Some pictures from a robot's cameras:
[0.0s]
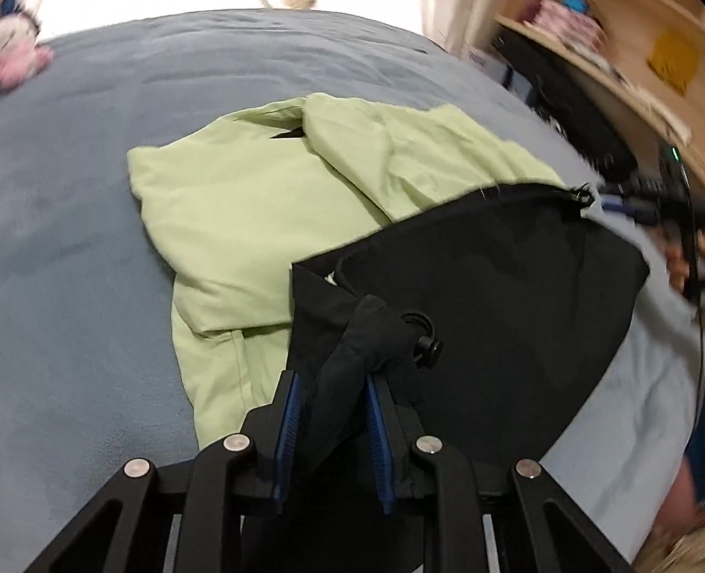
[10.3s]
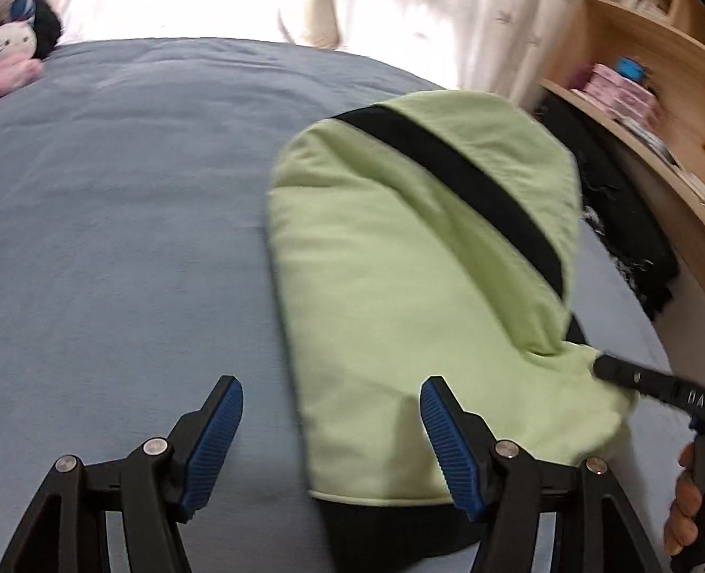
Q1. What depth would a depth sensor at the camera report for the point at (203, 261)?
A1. From the viewpoint of this photo, the point at (203, 261) is 22.2 centimeters away.

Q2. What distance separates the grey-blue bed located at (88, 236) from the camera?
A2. The range from the camera to the grey-blue bed located at (88, 236) is 19.9 centimeters.

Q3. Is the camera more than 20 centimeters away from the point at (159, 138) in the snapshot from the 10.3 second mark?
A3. Yes.

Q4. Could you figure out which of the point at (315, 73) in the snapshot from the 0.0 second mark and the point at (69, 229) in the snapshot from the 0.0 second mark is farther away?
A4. Checking the point at (315, 73) in the snapshot from the 0.0 second mark against the point at (69, 229) in the snapshot from the 0.0 second mark, the farther from the camera turns out to be the point at (315, 73) in the snapshot from the 0.0 second mark.

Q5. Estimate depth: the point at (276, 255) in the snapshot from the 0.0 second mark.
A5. The point at (276, 255) in the snapshot from the 0.0 second mark sits 20.7 centimeters from the camera.

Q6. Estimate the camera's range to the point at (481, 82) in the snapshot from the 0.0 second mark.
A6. The depth of the point at (481, 82) in the snapshot from the 0.0 second mark is 76.0 centimeters.

